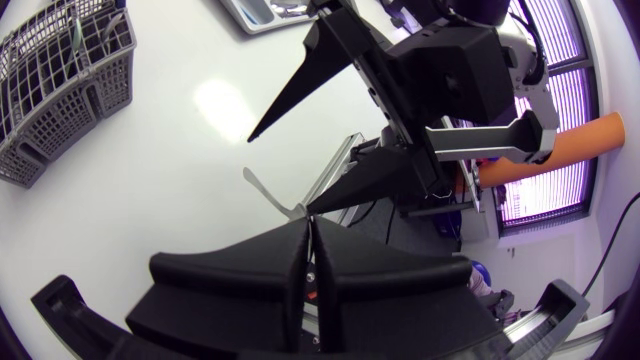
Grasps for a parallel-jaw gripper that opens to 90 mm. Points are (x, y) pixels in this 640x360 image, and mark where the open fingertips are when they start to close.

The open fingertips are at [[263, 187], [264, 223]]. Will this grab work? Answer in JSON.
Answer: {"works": false, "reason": "slips"}

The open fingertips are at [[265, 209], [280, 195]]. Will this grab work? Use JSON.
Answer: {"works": true}

